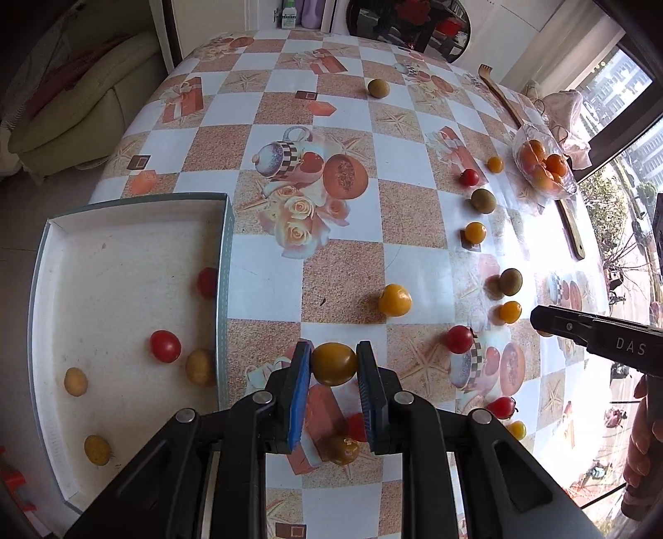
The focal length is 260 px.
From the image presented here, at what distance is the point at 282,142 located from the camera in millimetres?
222

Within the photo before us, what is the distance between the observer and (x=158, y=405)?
14.2 centimetres

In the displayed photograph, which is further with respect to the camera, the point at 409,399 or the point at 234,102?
the point at 234,102

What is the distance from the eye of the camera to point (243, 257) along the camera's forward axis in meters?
0.188

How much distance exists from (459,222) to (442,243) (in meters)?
0.036

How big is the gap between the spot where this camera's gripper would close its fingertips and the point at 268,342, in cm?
6.4

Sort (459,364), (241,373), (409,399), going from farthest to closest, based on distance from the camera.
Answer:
(459,364) > (241,373) > (409,399)

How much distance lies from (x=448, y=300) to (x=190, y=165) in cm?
27.1

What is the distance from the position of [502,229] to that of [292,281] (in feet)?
0.761

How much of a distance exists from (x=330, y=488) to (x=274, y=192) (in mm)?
247

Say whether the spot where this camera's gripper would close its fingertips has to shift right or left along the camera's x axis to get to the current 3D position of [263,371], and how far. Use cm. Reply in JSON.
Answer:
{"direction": "left", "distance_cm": 5.0}

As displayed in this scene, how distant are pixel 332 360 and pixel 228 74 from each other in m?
0.379

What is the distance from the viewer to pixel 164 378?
14.9cm

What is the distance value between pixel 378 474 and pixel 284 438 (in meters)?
0.152

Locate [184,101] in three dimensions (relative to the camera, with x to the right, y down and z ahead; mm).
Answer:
(-188, -229, 219)

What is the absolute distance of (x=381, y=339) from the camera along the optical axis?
0.188 meters

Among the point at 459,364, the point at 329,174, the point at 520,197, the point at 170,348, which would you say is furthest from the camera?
the point at 520,197

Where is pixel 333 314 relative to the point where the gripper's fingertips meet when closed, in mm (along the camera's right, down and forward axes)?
(0, -12, 57)

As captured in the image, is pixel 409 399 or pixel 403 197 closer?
pixel 409 399

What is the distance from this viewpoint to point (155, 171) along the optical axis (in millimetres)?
193

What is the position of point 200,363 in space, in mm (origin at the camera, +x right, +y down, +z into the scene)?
(-83, 50, 138)

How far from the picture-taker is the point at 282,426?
67 mm

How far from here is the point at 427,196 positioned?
229 millimetres

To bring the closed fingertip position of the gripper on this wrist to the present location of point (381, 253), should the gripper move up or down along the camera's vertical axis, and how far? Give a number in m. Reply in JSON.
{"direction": "up", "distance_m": 0.058}

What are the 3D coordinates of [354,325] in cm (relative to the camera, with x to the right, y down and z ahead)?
(1.6, 3.2, 18.8)

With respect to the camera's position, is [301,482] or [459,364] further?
[459,364]

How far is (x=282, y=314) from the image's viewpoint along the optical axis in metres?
0.181
